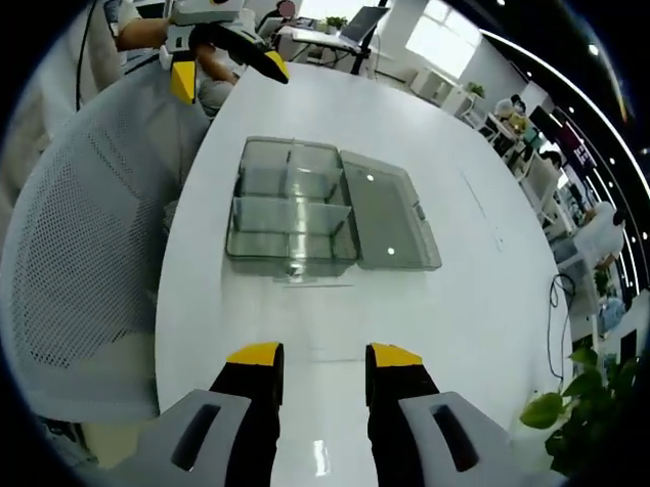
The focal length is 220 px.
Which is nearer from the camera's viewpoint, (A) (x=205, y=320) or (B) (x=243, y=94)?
(A) (x=205, y=320)

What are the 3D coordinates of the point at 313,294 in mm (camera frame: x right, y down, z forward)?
(-11, 49, 207)

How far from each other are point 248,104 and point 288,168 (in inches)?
8.53

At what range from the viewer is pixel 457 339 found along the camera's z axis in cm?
22.2

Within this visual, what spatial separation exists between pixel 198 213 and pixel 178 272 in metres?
0.073

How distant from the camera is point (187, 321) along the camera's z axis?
6.27 inches

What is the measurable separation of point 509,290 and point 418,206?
0.273 metres

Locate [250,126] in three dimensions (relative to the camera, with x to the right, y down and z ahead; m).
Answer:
(-0.126, -0.198, 0.312)

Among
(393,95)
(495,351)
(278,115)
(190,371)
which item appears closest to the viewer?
(190,371)

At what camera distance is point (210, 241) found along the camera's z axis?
20.2 centimetres

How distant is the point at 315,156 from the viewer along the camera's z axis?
10.32 inches

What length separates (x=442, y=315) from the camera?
234 mm

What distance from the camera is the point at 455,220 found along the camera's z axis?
1.096 ft

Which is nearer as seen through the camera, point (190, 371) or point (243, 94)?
point (190, 371)

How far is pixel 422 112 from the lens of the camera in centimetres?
60.9

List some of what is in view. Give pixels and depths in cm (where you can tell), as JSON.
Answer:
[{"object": "box", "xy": [292, 213], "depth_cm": 20.3}, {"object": "mesh chair", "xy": [89, 264]}]

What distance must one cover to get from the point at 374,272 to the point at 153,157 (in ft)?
1.057

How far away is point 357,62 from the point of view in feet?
2.411
